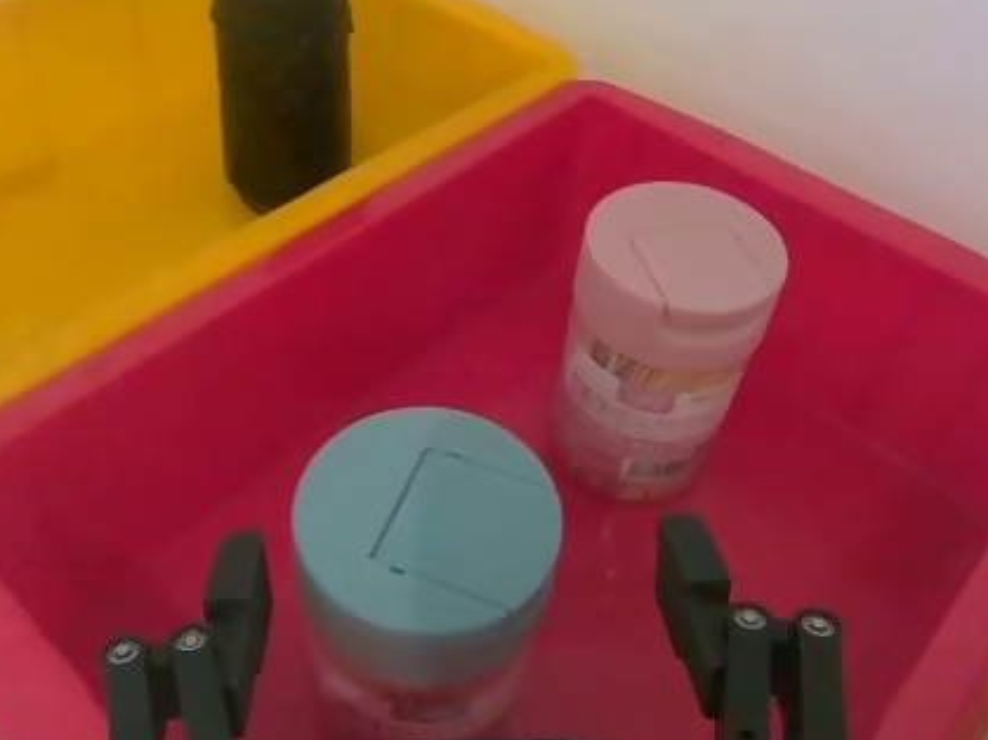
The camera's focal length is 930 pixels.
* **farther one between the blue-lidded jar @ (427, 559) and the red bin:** The red bin
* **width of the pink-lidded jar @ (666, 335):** 1.8 in
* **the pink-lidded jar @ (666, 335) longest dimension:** 3.3 in
